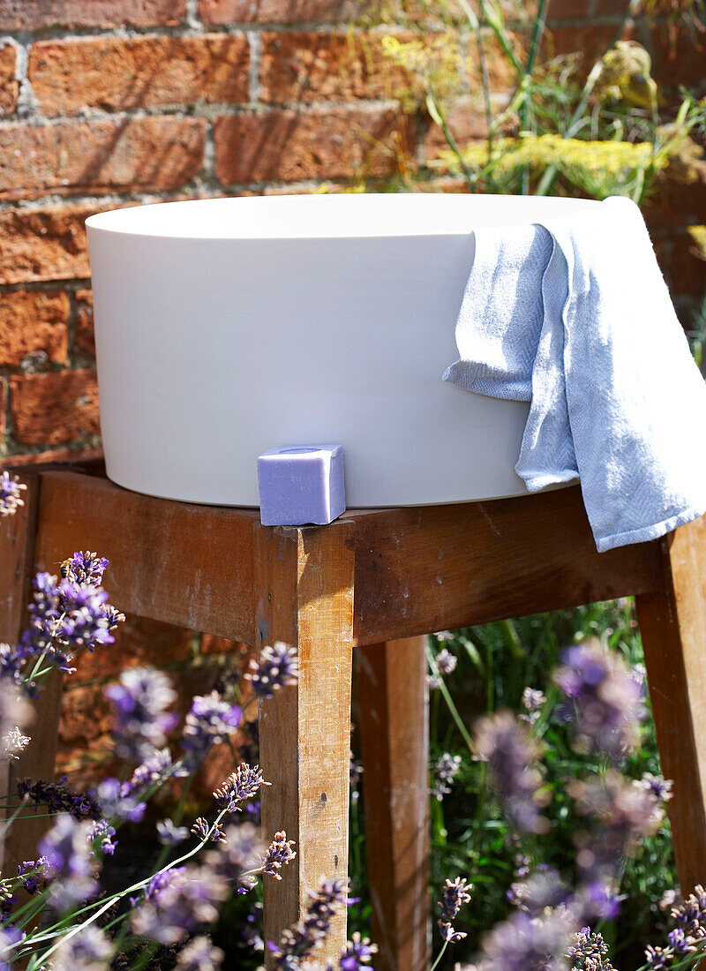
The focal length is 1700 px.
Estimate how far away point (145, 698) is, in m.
0.91
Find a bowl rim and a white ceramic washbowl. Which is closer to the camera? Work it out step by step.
Bowl rim: pixel (330, 215), depth ≈ 146.9 cm
White ceramic washbowl: pixel (296, 346), depth ≈ 117.8 cm
Compare the depths: 117.8 < 146.9
Closer to the camera: white ceramic washbowl
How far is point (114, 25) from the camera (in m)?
1.62
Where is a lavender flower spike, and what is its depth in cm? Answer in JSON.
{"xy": [513, 769], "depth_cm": 96.2}
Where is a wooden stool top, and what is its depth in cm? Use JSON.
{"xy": [386, 556], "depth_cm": 120.9}
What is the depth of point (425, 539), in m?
1.23
